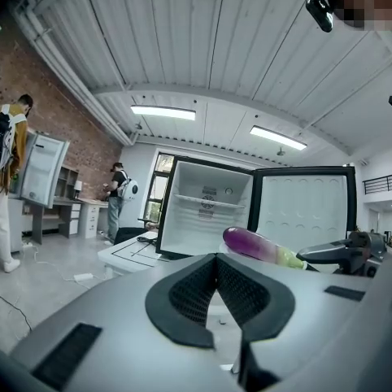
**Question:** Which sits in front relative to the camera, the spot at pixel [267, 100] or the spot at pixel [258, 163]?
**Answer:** the spot at pixel [267, 100]

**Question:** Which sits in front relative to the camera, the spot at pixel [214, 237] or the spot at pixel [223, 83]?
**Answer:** the spot at pixel [214, 237]

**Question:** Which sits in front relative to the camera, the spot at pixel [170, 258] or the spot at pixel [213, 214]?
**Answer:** the spot at pixel [170, 258]

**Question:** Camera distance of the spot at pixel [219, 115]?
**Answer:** 2.21m

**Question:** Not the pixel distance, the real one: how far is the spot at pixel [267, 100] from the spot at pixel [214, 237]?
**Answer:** 2.24m

